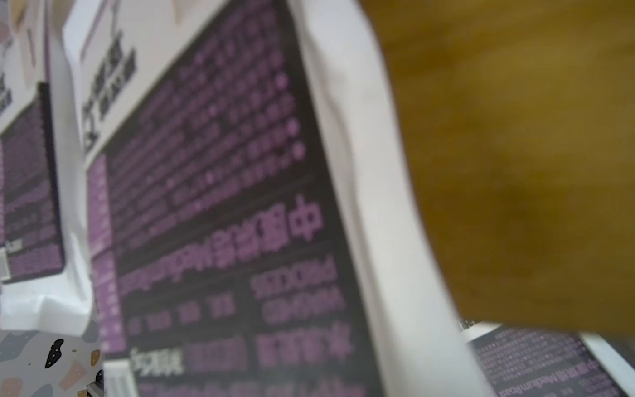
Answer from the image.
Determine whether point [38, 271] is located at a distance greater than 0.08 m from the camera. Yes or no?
Yes.
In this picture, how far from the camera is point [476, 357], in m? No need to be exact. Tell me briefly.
Point [476, 357] appears at a camera distance of 0.17 m.
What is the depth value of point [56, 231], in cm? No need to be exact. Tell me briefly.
Measured from the camera, point [56, 231] is 10 cm away.
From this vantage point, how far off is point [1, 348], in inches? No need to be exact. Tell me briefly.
Relative to the camera, point [1, 348] sits at a depth of 19 in.
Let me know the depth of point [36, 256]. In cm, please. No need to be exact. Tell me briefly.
Point [36, 256] appears at a camera distance of 10 cm.
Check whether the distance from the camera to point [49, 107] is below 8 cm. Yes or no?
No.
